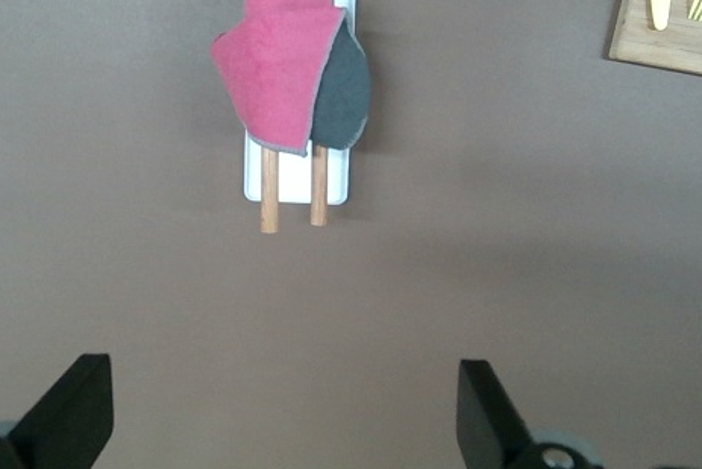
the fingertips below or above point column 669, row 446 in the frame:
above
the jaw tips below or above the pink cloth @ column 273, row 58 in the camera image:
below
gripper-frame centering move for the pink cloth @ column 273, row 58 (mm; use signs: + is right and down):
(-29, -123)
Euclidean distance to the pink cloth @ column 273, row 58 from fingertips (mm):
331
